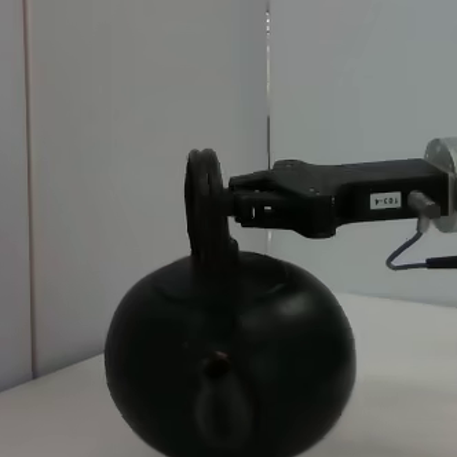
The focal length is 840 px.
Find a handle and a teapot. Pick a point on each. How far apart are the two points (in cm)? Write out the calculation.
Handle: at (200, 200), depth ~ 44.9 cm
Teapot: at (229, 373), depth ~ 40.7 cm
Offset in the image plane ~ 8.2 cm
Depth offset = 44.9 - 40.7 = 4.2 cm
Straight-line distance = sqrt(offset in the image plane**2 + depth offset**2) = sqrt(8.2**2 + 4.2**2) = 9.2 cm
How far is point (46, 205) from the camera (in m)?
0.684
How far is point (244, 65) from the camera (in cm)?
92.5
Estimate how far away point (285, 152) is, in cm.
96.9
